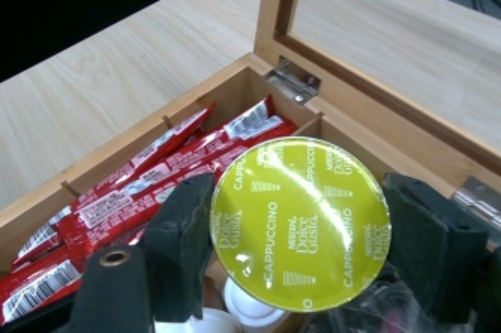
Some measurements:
Planning a pinch grasp on the Dolce Gusto Cappuccino capsule seen at x=302, y=228: how wide is it?
47 millimeters.
